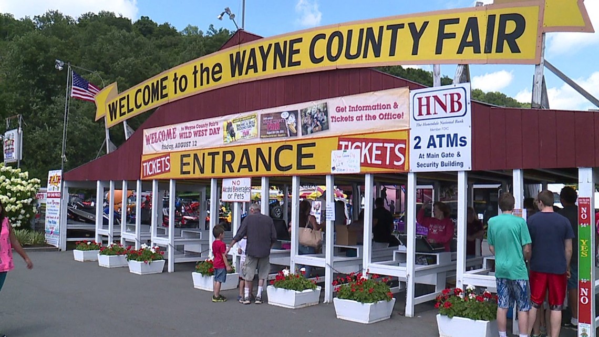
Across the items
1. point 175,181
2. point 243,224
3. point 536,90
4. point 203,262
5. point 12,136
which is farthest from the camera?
point 12,136

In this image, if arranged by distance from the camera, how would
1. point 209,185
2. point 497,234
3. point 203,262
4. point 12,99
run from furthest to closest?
point 12,99, point 209,185, point 203,262, point 497,234

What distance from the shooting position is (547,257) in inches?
263

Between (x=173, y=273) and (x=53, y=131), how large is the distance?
27842 millimetres

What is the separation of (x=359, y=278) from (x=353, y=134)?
8.17 ft

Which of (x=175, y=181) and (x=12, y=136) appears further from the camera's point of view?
(x=12, y=136)

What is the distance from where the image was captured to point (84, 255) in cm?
1622

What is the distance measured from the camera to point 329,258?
9898mm

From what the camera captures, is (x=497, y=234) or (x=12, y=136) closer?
(x=497, y=234)

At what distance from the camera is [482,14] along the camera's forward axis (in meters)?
8.21

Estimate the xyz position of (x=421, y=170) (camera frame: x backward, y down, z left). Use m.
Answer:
(-8.68, 0.03, -1.92)

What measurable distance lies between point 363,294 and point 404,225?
14855 millimetres

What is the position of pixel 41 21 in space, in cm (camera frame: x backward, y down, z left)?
(-6025, -1608, 2817)

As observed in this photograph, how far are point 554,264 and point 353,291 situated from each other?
9.83ft

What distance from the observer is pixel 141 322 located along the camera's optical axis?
8.27 meters

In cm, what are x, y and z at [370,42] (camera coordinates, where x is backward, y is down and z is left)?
(-944, -216, -122)

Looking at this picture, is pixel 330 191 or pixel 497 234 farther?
pixel 330 191

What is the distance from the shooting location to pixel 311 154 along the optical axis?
10.2 metres

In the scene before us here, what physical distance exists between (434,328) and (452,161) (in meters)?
2.46

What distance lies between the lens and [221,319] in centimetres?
852

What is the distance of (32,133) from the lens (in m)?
37.9

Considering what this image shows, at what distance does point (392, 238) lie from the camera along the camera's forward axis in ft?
40.6

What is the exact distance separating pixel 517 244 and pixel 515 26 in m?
3.32
